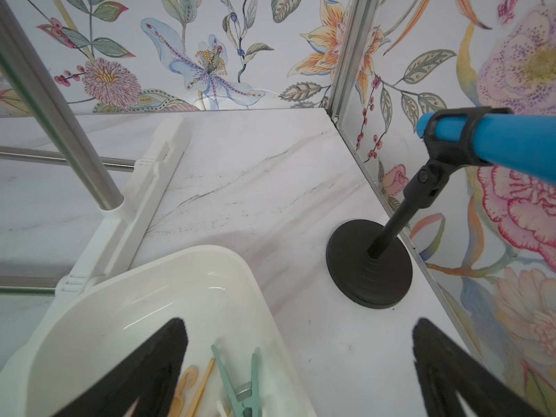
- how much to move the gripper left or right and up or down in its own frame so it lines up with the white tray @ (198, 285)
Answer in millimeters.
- Move the gripper 109 mm to the left and 100 mm down.
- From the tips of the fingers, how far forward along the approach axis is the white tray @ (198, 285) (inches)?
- Close to 4.8 in.
